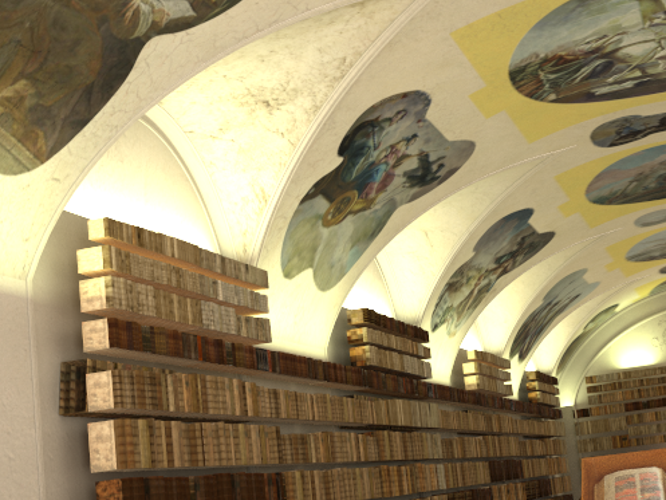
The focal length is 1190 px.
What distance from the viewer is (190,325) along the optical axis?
13.0 meters

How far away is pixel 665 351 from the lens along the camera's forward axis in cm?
3811

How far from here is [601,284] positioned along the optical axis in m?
33.1

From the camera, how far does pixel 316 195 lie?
15982 millimetres

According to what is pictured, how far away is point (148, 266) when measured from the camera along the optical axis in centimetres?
1227

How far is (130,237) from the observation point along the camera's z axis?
39.3 ft

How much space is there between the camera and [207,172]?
15.1m

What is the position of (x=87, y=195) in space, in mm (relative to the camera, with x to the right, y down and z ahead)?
(-2513, -561, 12686)

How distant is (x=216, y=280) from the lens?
13745 mm

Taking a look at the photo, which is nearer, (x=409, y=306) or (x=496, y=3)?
(x=496, y=3)

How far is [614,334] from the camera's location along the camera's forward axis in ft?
127

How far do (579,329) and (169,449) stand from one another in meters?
26.7

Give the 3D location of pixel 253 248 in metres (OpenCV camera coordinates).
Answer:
(-1.00, -0.01, 15.44)

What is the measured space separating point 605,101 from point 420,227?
4769 mm

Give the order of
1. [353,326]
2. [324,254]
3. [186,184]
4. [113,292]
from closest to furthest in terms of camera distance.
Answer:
[113,292] → [186,184] → [324,254] → [353,326]

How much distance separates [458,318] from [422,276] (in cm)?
292

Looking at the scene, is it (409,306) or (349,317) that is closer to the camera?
(349,317)

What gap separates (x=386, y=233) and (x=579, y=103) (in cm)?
363

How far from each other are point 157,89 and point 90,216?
1708 millimetres

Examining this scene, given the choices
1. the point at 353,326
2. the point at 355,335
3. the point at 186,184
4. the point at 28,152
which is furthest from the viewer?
the point at 353,326

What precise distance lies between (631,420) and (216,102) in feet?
86.9

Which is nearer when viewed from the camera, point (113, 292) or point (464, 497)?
point (113, 292)

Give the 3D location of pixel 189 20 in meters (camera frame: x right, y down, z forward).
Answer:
(-1.31, -2.12, 11.32)
